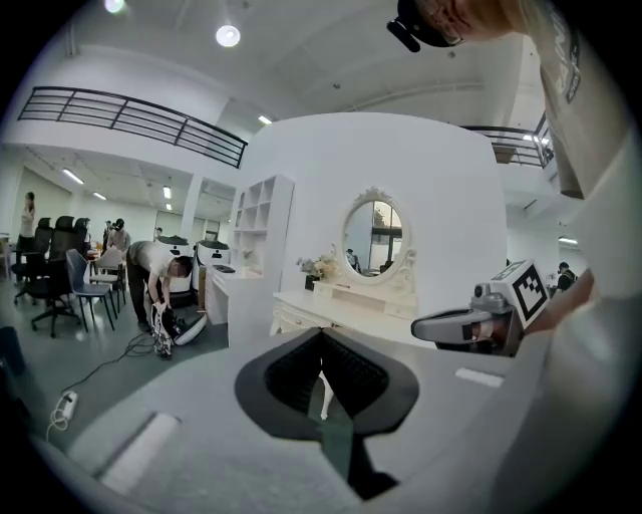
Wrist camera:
> What depth does the camera see point [324, 291] at?
1.18 m
> Compared with the table near [331, 311], is point [214, 318] closer to the camera? Yes or no?
no
> Distance of point [306, 236] from the lens?
1.54 m
> What's farther from the viewpoint: point [364, 130] or point [213, 164]?
point [213, 164]
> I want to know how far point [354, 213] is from the camera.
1.25 m
